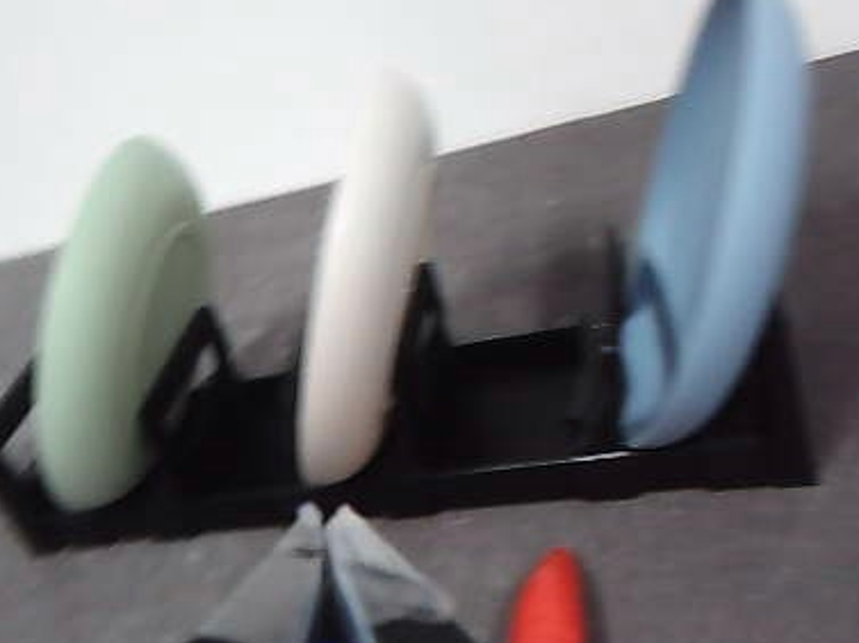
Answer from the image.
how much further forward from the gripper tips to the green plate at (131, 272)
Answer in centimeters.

approximately 32.5 cm

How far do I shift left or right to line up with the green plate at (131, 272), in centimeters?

left 8.7 cm

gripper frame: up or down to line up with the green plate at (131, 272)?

down

